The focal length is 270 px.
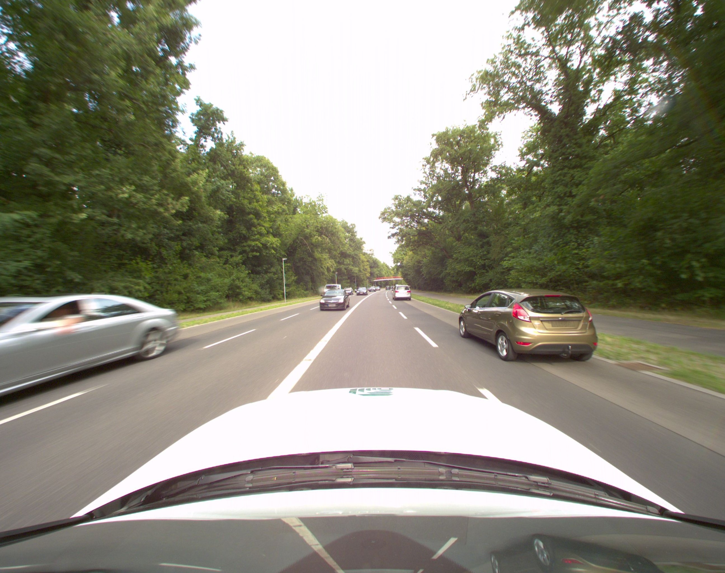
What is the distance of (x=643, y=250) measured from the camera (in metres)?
11.2

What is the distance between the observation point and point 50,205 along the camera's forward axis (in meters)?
10.7

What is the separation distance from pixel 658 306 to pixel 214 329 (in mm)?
18083

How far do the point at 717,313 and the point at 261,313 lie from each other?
20076 mm

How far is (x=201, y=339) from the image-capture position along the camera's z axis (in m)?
8.40

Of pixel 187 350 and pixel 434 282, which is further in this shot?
pixel 434 282

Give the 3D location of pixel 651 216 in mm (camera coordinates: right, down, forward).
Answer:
(11158, -2660, 10668)

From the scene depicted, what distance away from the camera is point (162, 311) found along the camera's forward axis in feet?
21.2

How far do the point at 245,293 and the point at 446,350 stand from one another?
2662 centimetres

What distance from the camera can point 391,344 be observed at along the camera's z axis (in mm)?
7135

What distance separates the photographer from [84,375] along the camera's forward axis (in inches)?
194

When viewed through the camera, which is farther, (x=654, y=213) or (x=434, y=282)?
(x=434, y=282)

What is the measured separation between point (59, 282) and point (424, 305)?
21055 mm

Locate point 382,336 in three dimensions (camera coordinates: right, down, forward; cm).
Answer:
(47, 157, 846)

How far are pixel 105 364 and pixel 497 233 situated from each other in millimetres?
35767

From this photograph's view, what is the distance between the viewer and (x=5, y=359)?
12.0 feet

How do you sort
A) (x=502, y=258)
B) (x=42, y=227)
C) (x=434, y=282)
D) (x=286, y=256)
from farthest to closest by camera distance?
(x=434, y=282) > (x=286, y=256) > (x=502, y=258) > (x=42, y=227)

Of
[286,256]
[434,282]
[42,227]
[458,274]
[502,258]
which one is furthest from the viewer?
[434,282]

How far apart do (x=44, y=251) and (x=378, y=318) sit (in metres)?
14.1

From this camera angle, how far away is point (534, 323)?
4618 millimetres

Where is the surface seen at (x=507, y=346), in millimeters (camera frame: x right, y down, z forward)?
(2739, 1198, 5323)

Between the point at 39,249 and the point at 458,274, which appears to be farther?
the point at 458,274

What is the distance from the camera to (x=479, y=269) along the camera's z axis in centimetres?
2852
